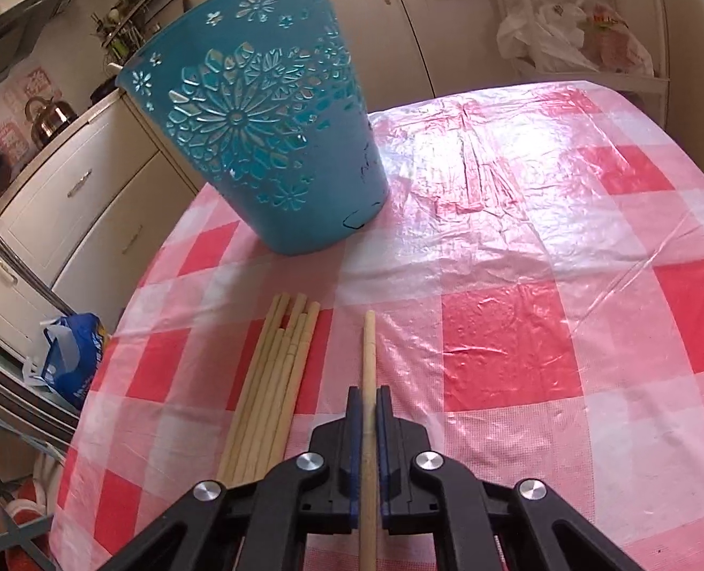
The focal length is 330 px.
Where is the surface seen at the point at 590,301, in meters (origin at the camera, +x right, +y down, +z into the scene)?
(0.103, 0.004, 0.116)

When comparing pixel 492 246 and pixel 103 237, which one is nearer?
pixel 492 246

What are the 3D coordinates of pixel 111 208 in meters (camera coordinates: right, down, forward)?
(-0.935, -0.324, 1.008)

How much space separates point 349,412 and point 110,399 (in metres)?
0.23

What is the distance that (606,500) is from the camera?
0.07 m

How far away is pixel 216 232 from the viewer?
0.936 ft

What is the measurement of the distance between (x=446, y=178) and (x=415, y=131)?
0.296 ft

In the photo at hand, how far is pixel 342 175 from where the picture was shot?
17.8cm

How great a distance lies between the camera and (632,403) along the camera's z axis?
0.08 metres

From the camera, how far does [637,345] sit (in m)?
0.09

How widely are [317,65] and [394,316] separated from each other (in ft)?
0.42

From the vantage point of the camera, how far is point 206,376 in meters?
0.18

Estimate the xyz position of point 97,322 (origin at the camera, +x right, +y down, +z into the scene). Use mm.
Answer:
(-613, 70, 612)

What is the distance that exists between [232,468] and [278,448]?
28 millimetres

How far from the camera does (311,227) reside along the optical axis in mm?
194

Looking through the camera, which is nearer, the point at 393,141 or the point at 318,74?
the point at 318,74

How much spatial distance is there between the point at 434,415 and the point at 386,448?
0.04 m

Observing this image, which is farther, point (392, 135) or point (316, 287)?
point (392, 135)

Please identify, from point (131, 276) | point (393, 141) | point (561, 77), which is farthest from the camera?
point (131, 276)

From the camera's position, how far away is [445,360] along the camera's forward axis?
0.13 metres

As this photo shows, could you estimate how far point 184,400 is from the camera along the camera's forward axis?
171 mm

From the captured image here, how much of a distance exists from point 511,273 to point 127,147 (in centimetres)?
148.7

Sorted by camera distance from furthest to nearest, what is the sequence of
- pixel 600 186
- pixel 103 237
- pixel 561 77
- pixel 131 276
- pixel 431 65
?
pixel 131 276, pixel 103 237, pixel 431 65, pixel 561 77, pixel 600 186
